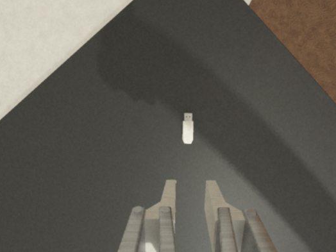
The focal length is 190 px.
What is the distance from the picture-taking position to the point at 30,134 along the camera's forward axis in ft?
1.105

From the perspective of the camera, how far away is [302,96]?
27.3cm

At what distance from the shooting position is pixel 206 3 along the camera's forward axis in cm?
28.8

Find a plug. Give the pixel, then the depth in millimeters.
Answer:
[188,128], 291 millimeters

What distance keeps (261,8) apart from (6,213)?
969mm

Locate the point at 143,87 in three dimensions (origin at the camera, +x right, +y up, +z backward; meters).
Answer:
(-0.039, 0.063, -0.307)

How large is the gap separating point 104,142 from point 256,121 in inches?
9.60

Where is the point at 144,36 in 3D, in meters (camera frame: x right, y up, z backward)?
(-0.037, 0.144, -0.304)

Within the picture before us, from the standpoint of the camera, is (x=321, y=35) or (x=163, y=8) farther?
(x=321, y=35)

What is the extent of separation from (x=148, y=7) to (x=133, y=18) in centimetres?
3.0

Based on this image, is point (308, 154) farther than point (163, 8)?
No

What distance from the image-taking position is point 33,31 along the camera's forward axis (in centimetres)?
124.8

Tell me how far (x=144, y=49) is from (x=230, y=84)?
0.148m

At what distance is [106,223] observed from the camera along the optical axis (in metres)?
0.324

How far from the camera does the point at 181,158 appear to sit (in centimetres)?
30.3

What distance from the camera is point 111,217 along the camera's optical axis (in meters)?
0.322

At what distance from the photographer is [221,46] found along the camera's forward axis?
0.943 feet
